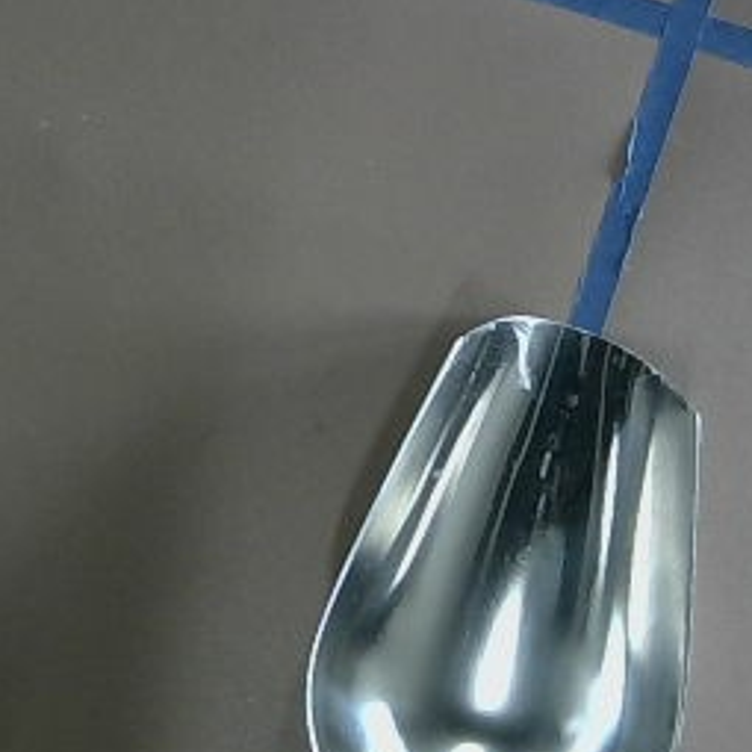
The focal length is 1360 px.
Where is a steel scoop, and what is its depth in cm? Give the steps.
Pixel: (499, 656)
Edges: (311, 666), (682, 686)
Size in pixels = sqrt((682 - 311)^2 + (686 - 666)^2) = 372 px
Real size: about 10.3 cm
Distance from the camera = focal length * real size / size in pixels = 1360 * 10.3 / 372 = 37.7 cm
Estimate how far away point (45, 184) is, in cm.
38.5
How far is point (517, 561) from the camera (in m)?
0.372
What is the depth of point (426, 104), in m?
0.383
